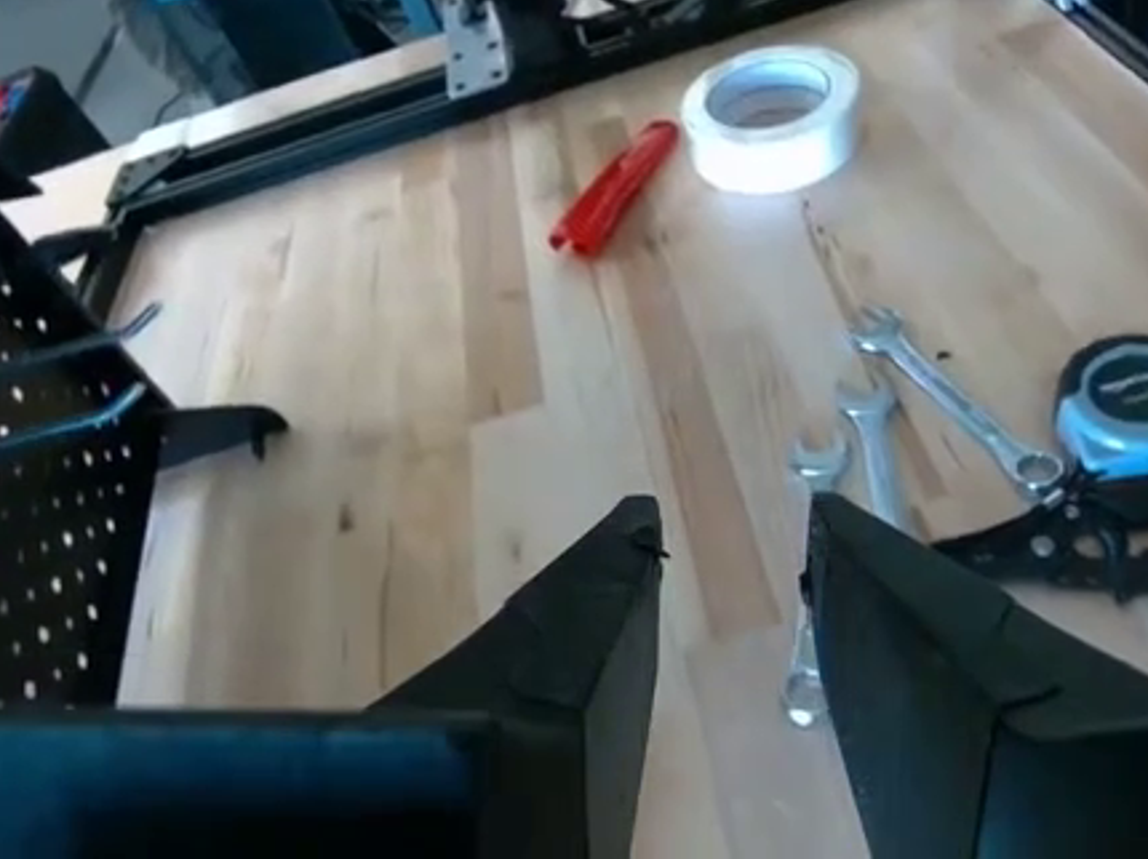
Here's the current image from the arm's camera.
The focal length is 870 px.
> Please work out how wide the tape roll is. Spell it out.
one hundred nine millimetres
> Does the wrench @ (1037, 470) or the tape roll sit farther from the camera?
the tape roll
